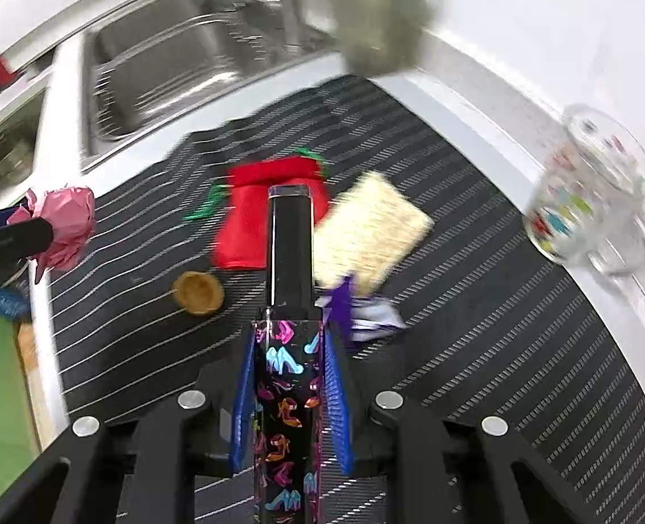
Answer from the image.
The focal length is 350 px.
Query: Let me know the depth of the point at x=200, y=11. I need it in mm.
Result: The camera is 794 millimetres from the point at x=200, y=11.
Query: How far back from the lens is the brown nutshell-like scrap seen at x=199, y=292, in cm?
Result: The camera is 26.6 centimetres from the brown nutshell-like scrap seen at x=199, y=292.
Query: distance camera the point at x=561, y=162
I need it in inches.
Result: Roughly 7.7 inches.
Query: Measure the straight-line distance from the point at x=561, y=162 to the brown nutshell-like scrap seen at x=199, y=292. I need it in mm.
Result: Approximately 290 millimetres.
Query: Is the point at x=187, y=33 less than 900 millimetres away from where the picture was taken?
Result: yes
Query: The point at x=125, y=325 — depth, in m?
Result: 0.261 metres or so.
